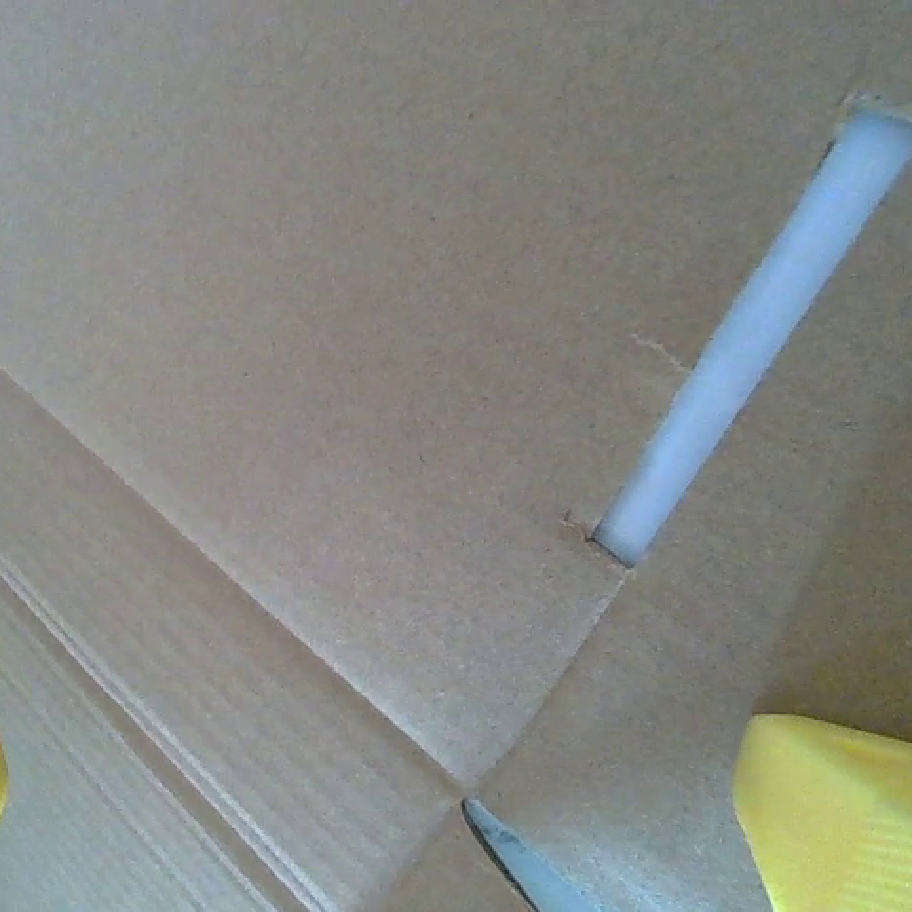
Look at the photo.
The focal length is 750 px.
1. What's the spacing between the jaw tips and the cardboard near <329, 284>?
Distance is 0.070 m.
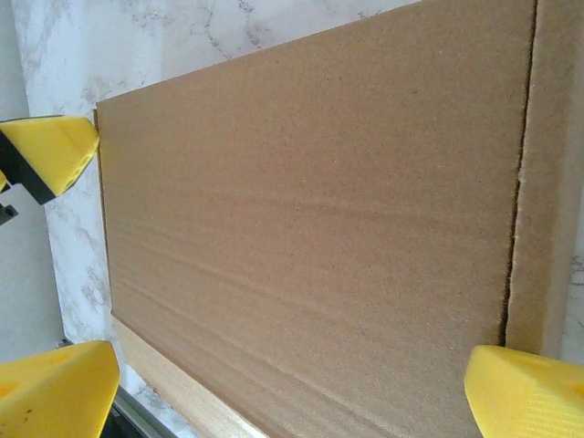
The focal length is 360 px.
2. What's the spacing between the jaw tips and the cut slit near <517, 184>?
Distance is 0.070 m.
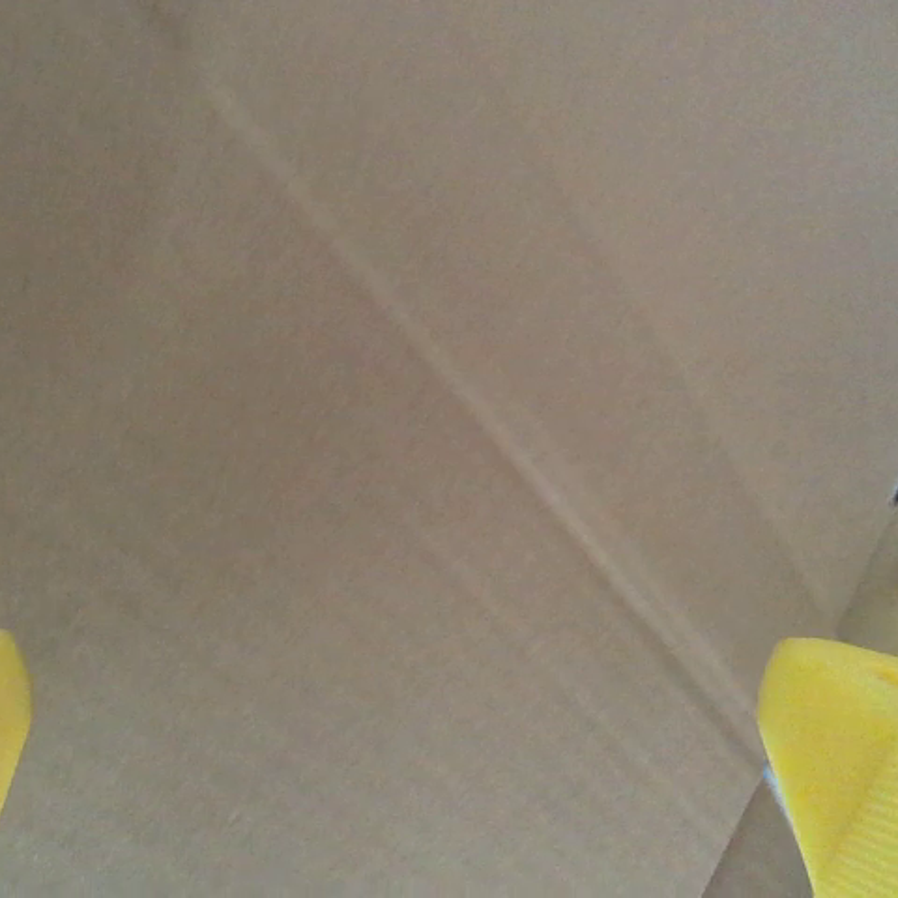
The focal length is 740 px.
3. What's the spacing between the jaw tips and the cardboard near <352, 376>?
Distance is 0.058 m.
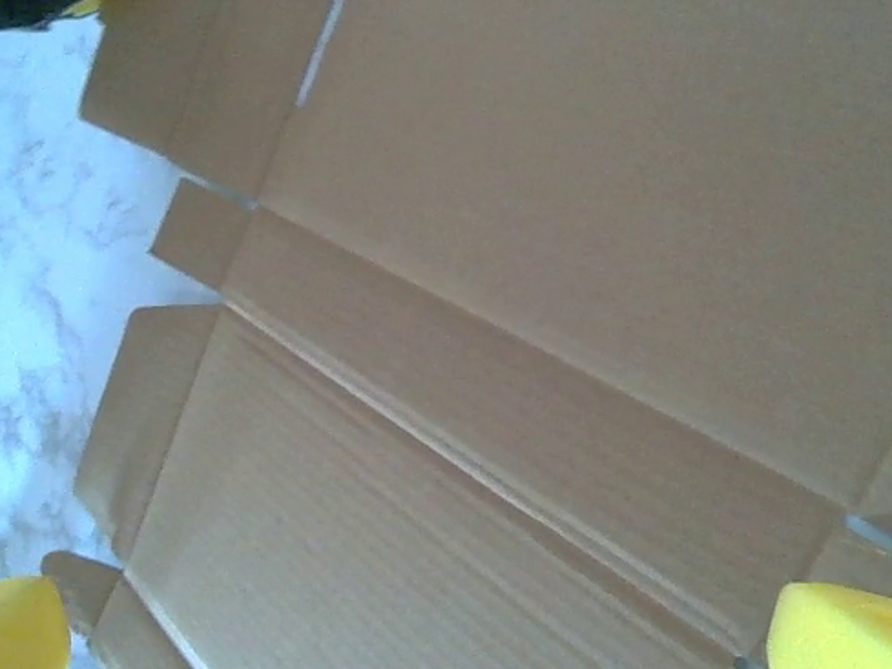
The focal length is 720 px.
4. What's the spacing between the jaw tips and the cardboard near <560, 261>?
Distance is 0.177 m.
